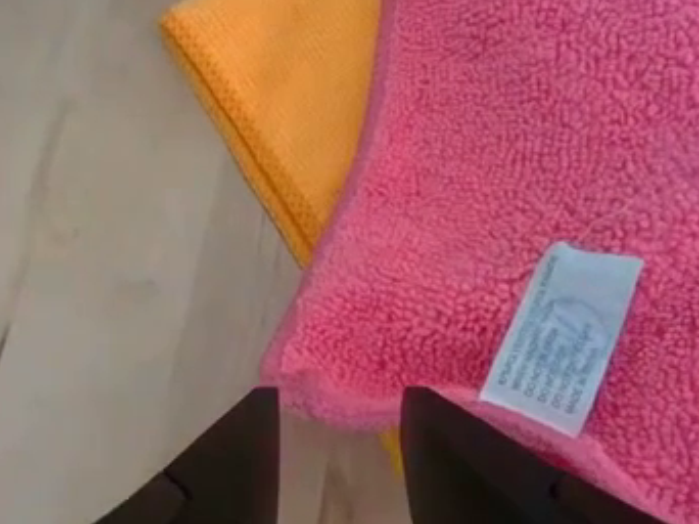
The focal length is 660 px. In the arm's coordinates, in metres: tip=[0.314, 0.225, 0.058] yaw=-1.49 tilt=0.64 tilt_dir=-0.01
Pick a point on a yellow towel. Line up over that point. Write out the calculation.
Yellow towel: pixel (266, 37)
Where the gripper would land: (307, 439)
Offset right in the picture ≈ -0.013 m
Offset up in the picture ≈ 0.121 m
Picture right, in the arm's axes = (cos(yaw), sin(yaw)) = (cos(-1.49), sin(-1.49)) = (0.081, -0.997)
Picture up, in the arm's axes = (-sin(yaw), cos(yaw)) = (0.997, 0.081)
Move = offset right * picture right + offset up * picture up = -0.013 * (0.081, -0.997) + 0.121 * (0.997, 0.081) = (0.120, 0.023) m
New position = tip + move = (0.314, 0.225) + (0.120, 0.023) = (0.434, 0.248) m
Length of the move = sqrt(0.120^2 + 0.023^2) = 0.122 m
Lined up before moving (within 0.02 m)? 0.122 >= 0.02, so no
